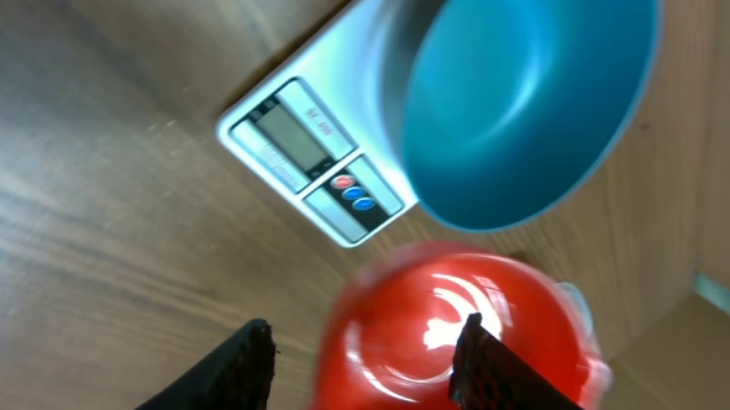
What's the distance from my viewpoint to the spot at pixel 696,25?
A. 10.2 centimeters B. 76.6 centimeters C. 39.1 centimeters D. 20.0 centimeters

C. 39.1 centimeters

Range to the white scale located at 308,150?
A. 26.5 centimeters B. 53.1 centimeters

A. 26.5 centimeters

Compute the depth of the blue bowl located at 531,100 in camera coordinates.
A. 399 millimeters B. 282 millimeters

B. 282 millimeters

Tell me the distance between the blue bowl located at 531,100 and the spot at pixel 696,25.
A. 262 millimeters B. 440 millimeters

A. 262 millimeters

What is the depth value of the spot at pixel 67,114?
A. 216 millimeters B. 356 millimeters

A. 216 millimeters

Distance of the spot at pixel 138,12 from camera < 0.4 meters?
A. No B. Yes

B. Yes

